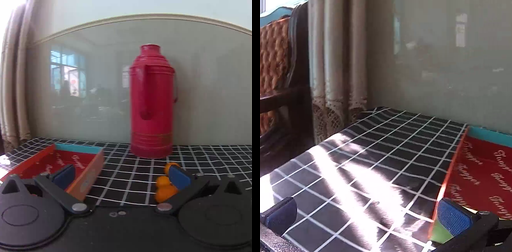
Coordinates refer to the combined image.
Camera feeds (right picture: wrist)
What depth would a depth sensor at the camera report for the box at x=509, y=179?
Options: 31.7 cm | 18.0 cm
31.7 cm
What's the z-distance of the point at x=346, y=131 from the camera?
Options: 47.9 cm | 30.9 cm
47.9 cm
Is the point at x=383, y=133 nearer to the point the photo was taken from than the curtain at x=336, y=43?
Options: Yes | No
Yes
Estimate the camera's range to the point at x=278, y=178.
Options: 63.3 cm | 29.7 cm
29.7 cm
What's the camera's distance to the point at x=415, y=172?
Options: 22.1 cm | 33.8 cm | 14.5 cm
33.8 cm
